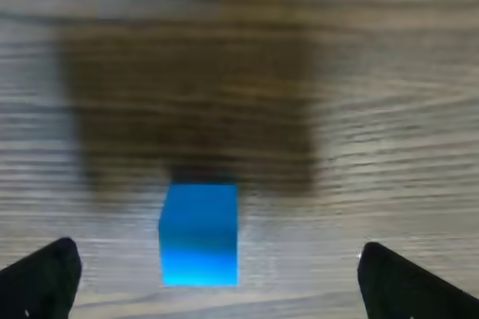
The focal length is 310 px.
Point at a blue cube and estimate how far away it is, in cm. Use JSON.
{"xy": [199, 234], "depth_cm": 9.9}
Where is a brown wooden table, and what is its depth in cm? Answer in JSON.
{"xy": [391, 131], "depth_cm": 11.0}
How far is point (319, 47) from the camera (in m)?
0.10
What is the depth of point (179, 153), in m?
0.12
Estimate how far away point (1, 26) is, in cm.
9.9
